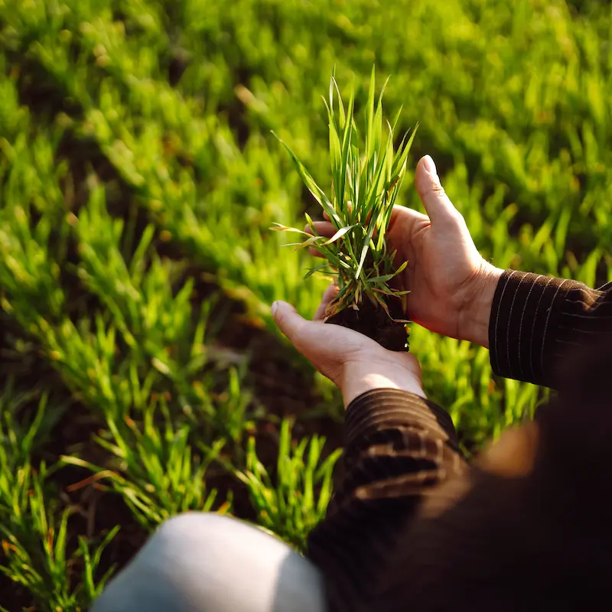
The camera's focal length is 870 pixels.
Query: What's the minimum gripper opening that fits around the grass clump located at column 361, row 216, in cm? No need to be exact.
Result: 9 cm
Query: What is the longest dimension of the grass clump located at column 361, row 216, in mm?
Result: 195 mm
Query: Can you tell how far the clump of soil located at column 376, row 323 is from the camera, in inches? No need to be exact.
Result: 27 in
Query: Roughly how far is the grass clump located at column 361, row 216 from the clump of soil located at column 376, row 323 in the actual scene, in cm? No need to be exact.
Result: 9 cm
